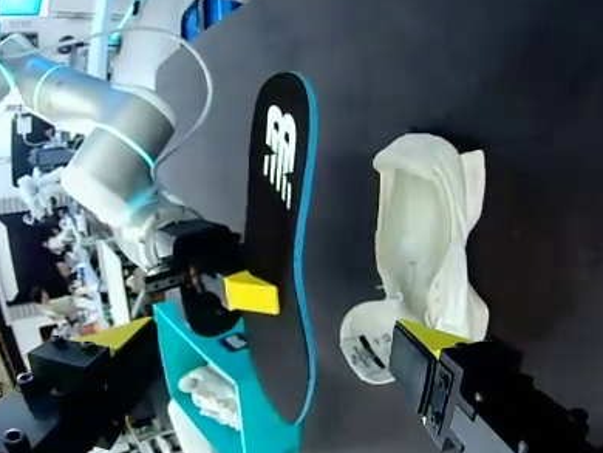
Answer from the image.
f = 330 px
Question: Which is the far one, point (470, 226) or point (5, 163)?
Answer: point (5, 163)

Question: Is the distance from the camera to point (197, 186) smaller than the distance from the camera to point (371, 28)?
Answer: no

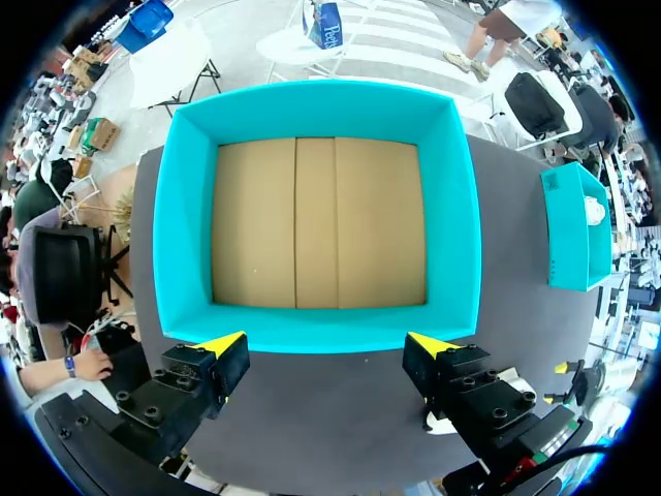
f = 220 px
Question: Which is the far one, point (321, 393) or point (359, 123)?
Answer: point (321, 393)

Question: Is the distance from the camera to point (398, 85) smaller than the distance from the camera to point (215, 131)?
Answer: yes

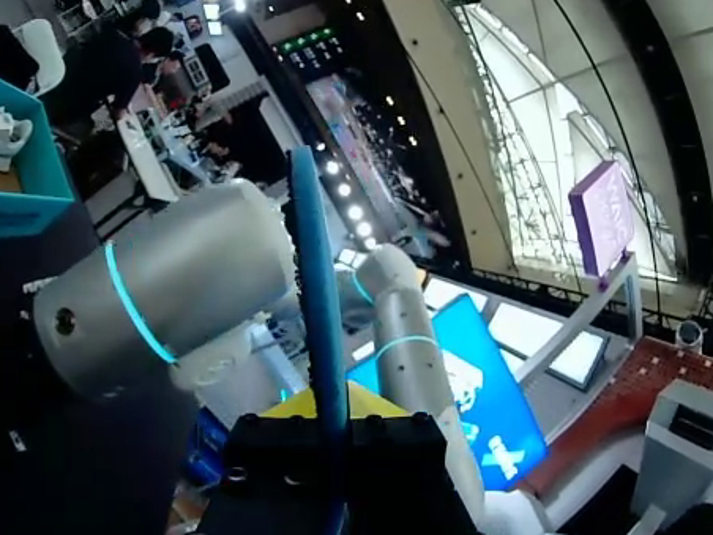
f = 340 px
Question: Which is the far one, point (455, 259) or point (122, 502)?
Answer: point (455, 259)

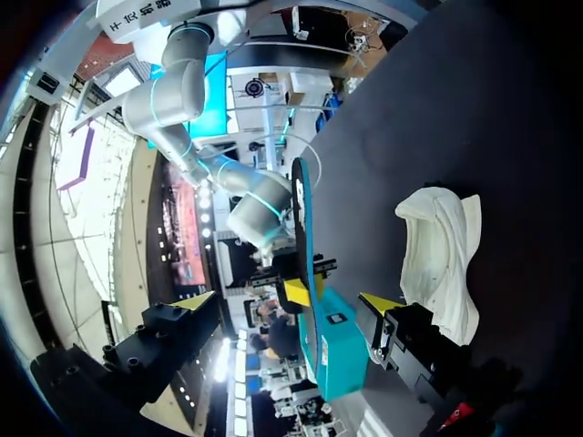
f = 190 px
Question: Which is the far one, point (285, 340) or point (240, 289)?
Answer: point (240, 289)

